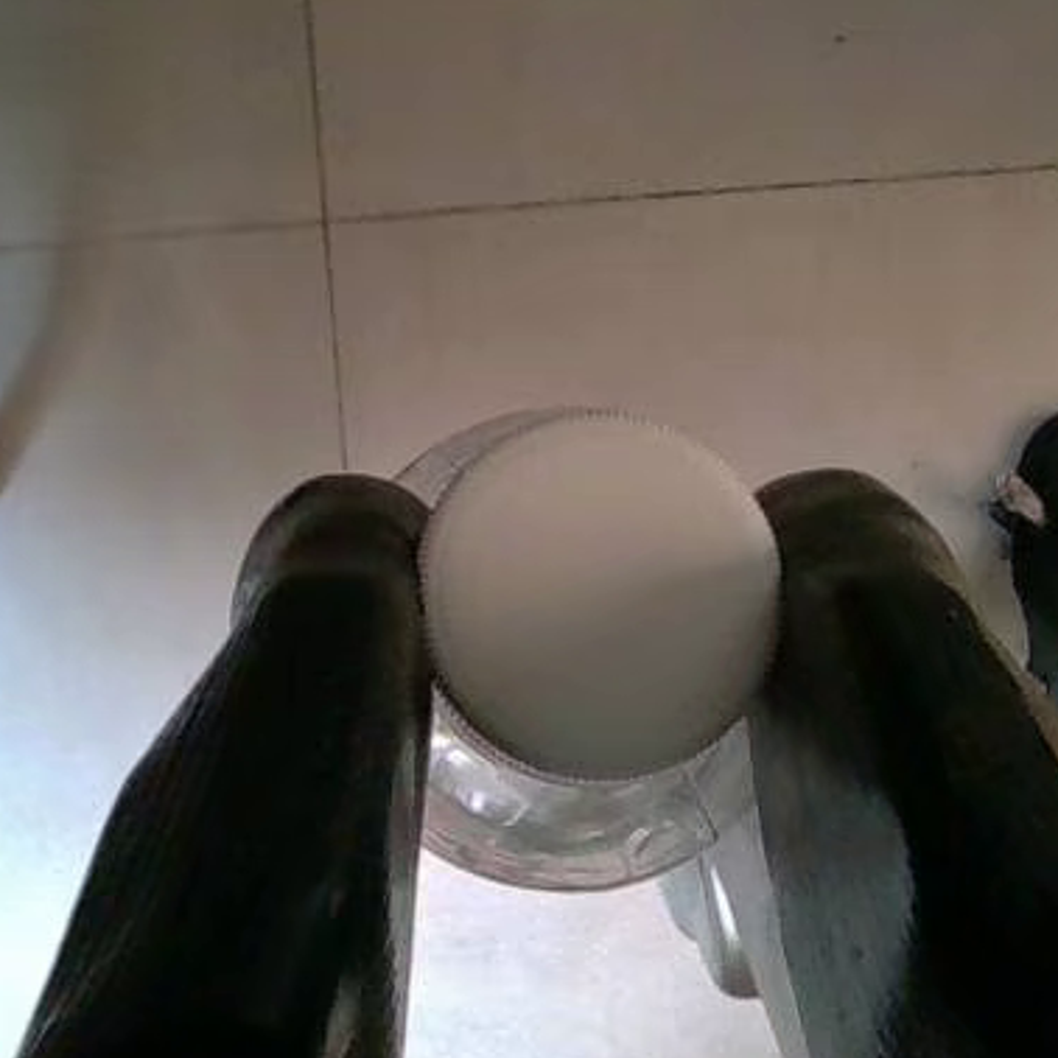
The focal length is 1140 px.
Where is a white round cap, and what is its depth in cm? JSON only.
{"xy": [597, 555], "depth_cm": 8.5}
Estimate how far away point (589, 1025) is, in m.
0.667
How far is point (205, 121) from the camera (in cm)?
59.7
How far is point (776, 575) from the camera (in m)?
0.086
